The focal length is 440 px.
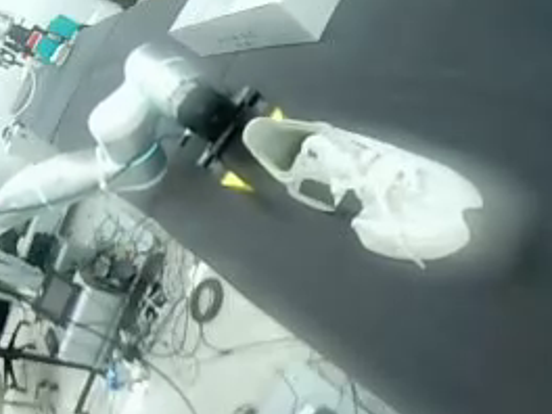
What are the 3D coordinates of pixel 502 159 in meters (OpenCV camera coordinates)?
(0.234, -0.057, 0.416)

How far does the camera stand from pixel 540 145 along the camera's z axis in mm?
393

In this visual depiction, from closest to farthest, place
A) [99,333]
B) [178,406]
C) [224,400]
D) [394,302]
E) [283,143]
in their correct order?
[394,302]
[283,143]
[224,400]
[178,406]
[99,333]

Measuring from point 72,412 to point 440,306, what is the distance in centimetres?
265.3

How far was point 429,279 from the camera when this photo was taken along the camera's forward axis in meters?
0.424

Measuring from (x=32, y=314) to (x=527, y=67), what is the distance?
369.8 centimetres

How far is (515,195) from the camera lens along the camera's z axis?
394 millimetres

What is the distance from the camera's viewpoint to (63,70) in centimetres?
224.1

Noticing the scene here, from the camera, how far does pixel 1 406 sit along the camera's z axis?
2.275 m

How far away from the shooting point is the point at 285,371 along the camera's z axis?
1345mm

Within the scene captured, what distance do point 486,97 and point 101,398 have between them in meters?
2.376

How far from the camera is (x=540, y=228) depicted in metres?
0.364

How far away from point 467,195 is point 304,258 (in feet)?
0.771

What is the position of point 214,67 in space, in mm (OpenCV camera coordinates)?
(-129, -302, 914)

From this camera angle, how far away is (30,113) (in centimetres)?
255.8

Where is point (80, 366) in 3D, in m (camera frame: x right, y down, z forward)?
(-1.039, 0.809, 2.055)

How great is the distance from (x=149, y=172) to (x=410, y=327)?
1.791 feet

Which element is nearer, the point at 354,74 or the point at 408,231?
the point at 408,231

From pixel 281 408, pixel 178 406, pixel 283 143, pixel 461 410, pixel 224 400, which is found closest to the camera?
pixel 461 410

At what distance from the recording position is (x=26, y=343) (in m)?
3.087

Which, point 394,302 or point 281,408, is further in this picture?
point 281,408

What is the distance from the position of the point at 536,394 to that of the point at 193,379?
161.9 cm

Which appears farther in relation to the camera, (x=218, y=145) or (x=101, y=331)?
(x=101, y=331)
